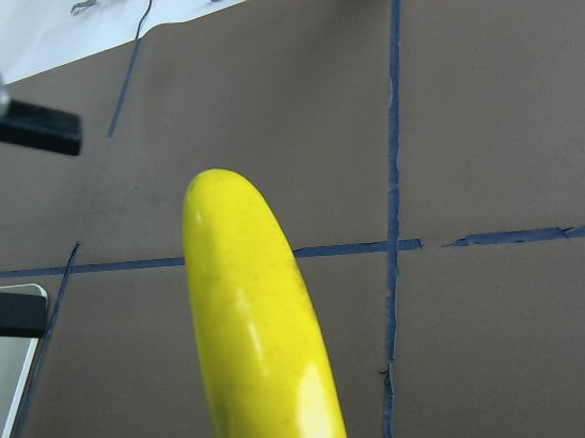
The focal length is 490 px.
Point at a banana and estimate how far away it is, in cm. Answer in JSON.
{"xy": [270, 391], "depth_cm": 12.7}
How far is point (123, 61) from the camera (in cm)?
77.5
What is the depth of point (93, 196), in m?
0.662
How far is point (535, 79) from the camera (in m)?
0.441
